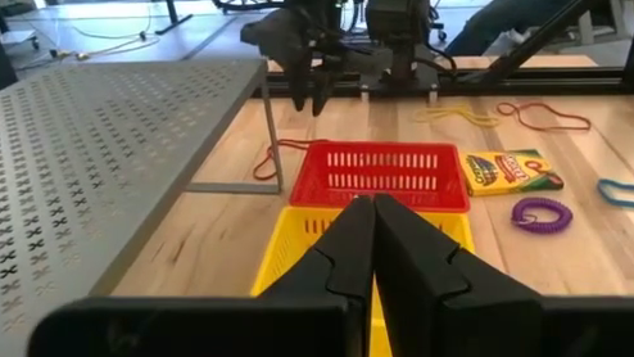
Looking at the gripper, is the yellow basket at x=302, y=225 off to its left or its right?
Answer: left
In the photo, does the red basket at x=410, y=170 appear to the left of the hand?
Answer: no
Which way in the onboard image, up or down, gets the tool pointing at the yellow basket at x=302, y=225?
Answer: down
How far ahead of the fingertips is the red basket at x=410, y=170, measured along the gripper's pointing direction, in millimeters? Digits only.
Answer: 312
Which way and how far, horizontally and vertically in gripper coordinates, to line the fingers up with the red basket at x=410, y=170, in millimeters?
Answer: 66 to the right, 127 down
